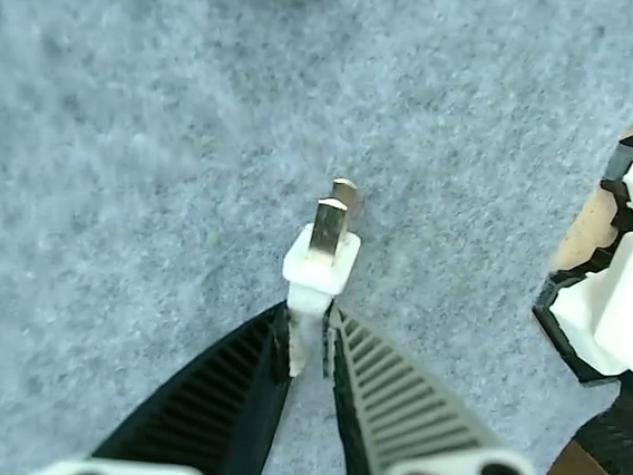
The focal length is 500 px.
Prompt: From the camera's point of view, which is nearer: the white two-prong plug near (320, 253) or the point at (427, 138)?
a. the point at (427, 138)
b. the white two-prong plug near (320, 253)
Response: b.

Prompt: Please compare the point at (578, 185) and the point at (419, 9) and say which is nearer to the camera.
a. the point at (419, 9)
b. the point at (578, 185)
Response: a.

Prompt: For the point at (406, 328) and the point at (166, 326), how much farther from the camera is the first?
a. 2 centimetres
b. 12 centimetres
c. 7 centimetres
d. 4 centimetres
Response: d.

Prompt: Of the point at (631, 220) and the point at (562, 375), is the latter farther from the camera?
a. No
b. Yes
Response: b.

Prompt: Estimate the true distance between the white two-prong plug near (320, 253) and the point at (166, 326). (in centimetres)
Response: 4 centimetres.

